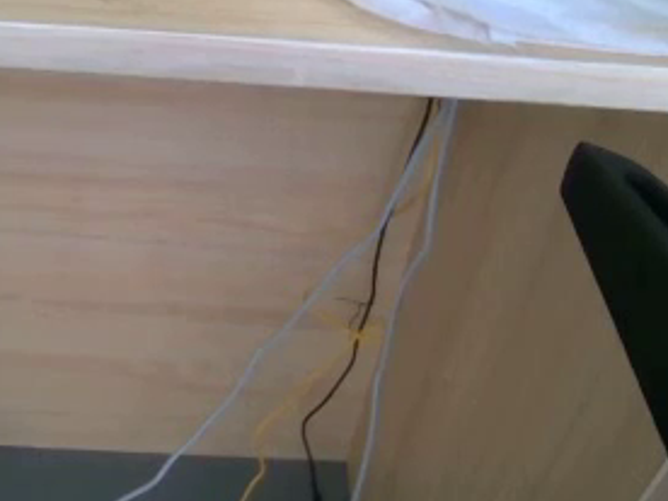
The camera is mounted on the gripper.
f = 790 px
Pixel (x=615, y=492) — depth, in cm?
Somewhere near 56.0 centimeters.
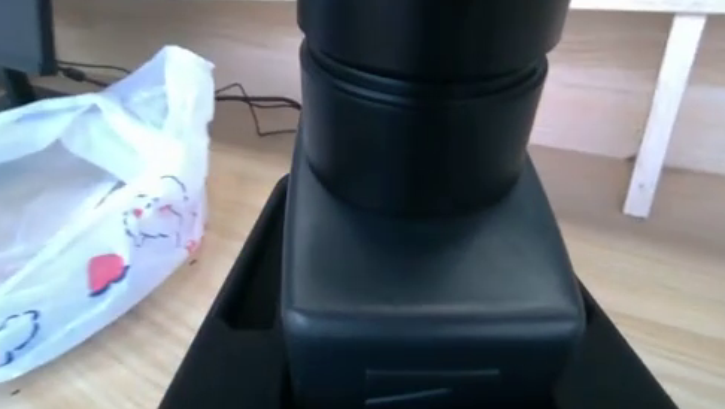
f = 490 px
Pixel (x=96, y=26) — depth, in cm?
Somewhere near 84.2 centimeters.
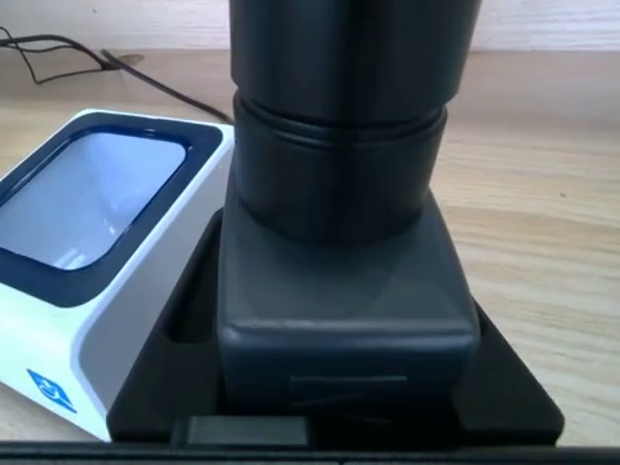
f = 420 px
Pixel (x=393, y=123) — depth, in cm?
Somewhere near 6.2 centimeters.
